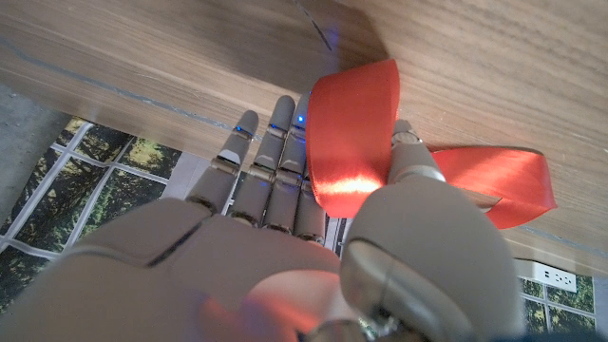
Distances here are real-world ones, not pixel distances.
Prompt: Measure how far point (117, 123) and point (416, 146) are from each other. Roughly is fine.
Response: 61 centimeters.

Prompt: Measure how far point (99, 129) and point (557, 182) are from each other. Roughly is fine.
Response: 84 centimeters.

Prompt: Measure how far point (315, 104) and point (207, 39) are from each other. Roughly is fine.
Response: 12 centimeters.

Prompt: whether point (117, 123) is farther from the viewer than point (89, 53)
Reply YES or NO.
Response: YES.

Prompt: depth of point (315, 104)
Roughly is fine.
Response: 11 centimeters.

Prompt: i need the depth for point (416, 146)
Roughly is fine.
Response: 9 centimeters.

